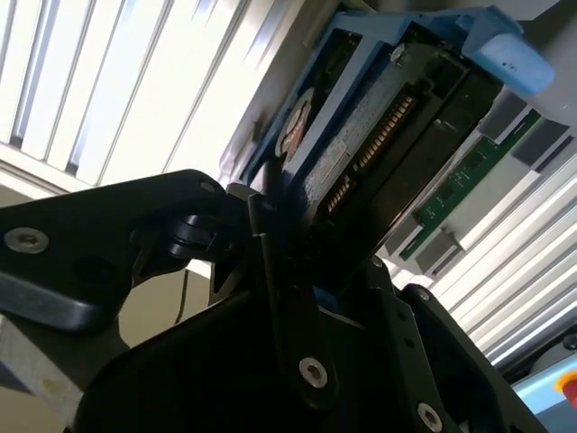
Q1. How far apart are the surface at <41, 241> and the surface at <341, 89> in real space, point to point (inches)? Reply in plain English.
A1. A string stretched from the surface at <41, 241> to the surface at <341, 89> would measure 4.2 inches.

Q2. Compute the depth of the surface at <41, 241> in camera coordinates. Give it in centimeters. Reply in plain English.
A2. Seen from the camera, the surface at <41, 241> lies at a depth of 6.9 centimeters.

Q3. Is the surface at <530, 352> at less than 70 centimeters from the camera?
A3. Yes

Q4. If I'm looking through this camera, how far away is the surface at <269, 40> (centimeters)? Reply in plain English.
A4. The surface at <269, 40> has a depth from the camera of 22.6 centimeters.

